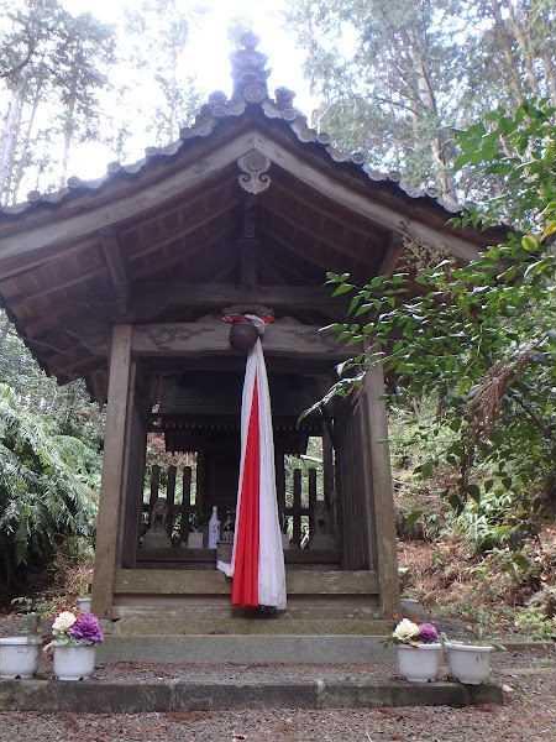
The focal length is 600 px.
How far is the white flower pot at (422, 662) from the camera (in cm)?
337.7
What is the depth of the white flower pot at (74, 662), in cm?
333.6
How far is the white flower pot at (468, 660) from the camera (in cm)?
331.4
